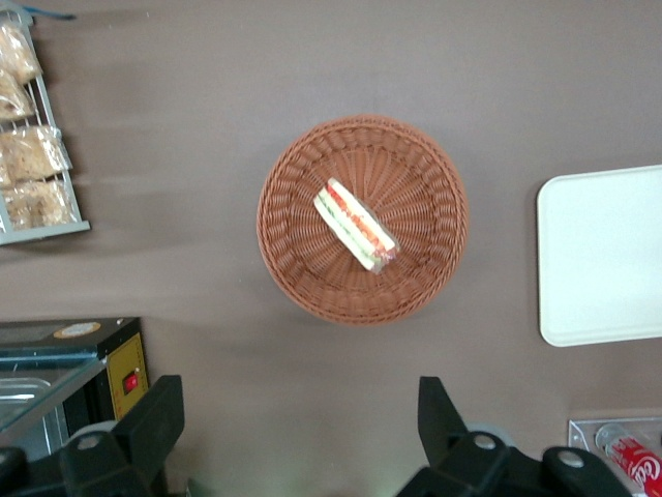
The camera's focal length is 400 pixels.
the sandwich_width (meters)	0.05
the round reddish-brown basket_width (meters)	0.29
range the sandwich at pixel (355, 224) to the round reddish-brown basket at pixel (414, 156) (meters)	0.14
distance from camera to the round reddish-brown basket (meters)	0.56
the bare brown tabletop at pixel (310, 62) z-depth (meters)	0.57
